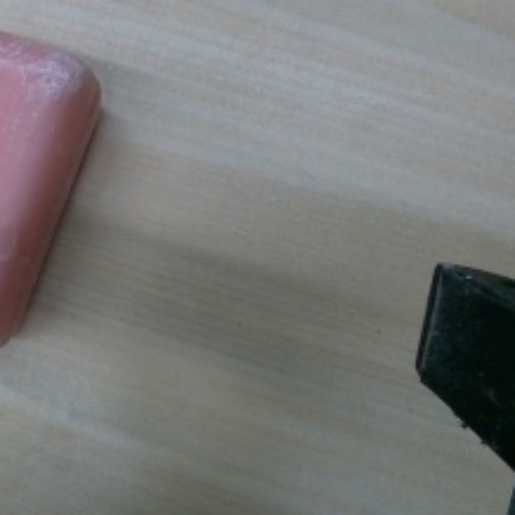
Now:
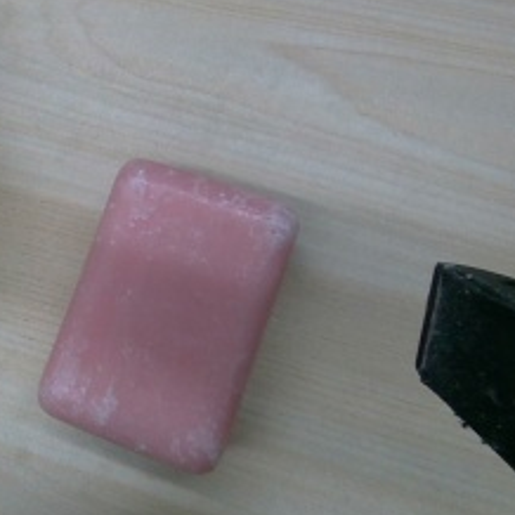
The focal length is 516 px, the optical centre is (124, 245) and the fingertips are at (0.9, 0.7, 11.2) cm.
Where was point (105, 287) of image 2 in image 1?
out of view
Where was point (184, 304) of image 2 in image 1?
out of view
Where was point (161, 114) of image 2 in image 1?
out of view
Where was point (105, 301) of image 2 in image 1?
out of view
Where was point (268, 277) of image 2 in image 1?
[41, 131]
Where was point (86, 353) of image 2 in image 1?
out of view
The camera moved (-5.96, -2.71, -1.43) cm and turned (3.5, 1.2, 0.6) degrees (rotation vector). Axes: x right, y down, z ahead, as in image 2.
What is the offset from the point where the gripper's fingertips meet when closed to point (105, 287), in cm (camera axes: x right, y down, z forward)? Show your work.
In image 1: out of view, so can't triangulate
Estimated depth ≈ 13.8 cm
Right of the camera = (x - centre x) · depth / focal length = (105 - 124) · 13.8 / 516 = -0.5 cm
Down from the camera = (y - centre y) · depth / focal length = (287 - 245) · 13.8 / 516 = 1.1 cm
Offset = (right, down, depth) - fingertips = (-0.5, 1.1, 13.8) - (0.9, 0.7, 11.2) = (-1.4, 0.4, 2.6) cm
Between the fingers? no
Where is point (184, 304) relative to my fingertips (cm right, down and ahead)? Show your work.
In image 1: out of view, so can't triangulate
Estimated depth ≈ 13.5 cm
Right of the camera = (x - centre x) · depth / focal length = (184 - 124) · 13.5 / 516 = 1.6 cm
Down from the camera = (y - centre y) · depth / focal length = (304 - 245) · 13.5 / 516 = 1.5 cm
Offset = (right, down, depth) - fingertips = (1.6, 1.5, 13.5) - (0.9, 0.7, 11.2) = (0.7, 0.8, 2.3) cm
Between the fingers? no
